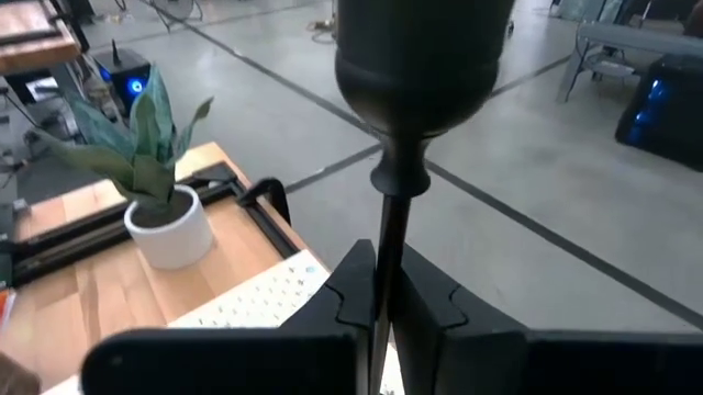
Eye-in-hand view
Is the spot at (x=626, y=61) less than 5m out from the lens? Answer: yes
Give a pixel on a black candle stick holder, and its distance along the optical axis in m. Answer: (x=423, y=66), 0.06m
